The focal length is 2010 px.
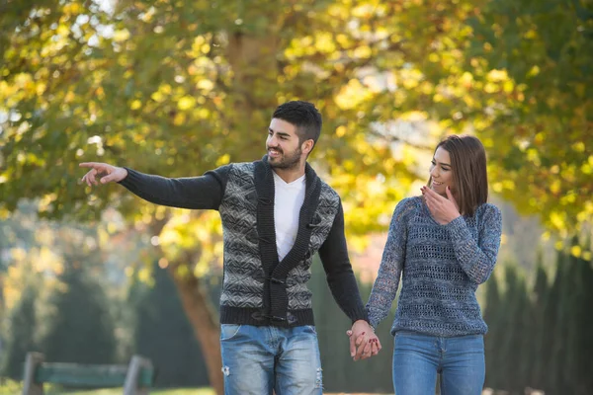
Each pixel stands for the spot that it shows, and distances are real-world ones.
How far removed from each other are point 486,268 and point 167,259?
65.7ft

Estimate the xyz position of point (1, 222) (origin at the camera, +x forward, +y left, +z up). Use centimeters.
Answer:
(7731, 1137, -97)

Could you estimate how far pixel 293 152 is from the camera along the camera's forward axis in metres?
9.52

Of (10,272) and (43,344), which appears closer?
(43,344)

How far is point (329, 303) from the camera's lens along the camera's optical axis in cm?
4125

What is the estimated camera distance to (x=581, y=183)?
21.4 meters

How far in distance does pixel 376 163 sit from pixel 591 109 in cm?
505

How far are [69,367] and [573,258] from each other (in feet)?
53.1

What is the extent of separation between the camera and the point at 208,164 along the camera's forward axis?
1920 centimetres

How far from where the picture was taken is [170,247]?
27312 mm

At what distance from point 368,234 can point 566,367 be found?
827 cm

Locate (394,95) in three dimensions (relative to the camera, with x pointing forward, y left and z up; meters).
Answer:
(22.52, -1.10, 1.15)

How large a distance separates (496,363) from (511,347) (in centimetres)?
58

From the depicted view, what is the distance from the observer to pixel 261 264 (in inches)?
367

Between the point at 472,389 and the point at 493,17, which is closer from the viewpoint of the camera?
the point at 472,389

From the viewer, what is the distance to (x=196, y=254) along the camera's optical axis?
31.4 m

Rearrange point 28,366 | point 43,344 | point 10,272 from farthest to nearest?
point 10,272
point 43,344
point 28,366

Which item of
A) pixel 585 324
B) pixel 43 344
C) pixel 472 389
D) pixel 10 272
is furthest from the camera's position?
pixel 10 272

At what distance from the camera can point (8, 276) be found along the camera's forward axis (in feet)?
249

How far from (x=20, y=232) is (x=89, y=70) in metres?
59.4

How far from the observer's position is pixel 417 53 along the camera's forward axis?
2236 centimetres

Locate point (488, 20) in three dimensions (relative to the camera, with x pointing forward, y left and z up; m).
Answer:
(18.27, -1.75, 1.62)

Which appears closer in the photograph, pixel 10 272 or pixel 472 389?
pixel 472 389
